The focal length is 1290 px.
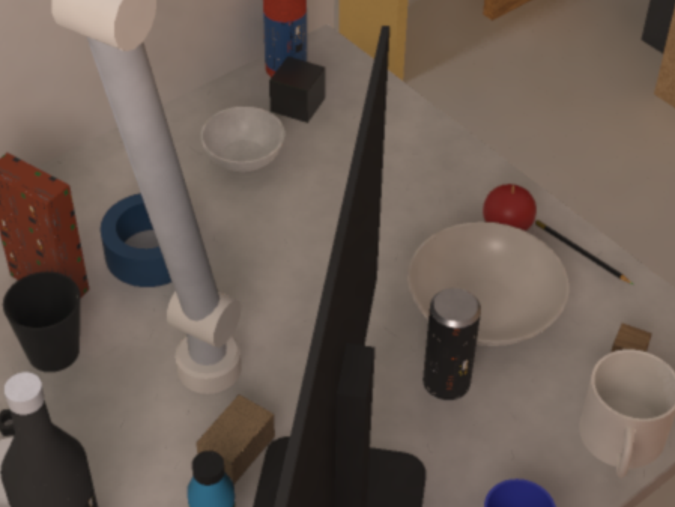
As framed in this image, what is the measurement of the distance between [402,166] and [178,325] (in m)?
0.442

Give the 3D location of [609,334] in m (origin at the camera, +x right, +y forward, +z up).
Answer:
(0.311, 1.488, -0.093)

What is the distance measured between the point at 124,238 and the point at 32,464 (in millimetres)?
514

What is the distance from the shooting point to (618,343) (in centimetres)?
143.5

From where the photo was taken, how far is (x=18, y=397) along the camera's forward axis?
41.20 inches

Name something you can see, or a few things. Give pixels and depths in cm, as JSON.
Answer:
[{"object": "can", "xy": [451, 343], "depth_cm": 134.5}, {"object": "bottle", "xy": [284, 17], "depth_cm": 170.7}, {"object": "pencil", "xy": [582, 251], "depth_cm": 156.7}]

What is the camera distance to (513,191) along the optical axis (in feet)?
5.105

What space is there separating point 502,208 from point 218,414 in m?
0.425

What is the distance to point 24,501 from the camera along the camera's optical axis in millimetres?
1114

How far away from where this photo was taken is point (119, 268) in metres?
1.517

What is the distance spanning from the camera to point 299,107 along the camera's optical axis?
171.3 centimetres

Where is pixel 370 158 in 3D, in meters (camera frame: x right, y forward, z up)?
(0.029, 1.143, 0.084)

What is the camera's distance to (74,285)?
1.410 m

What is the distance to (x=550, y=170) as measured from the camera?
9.623ft
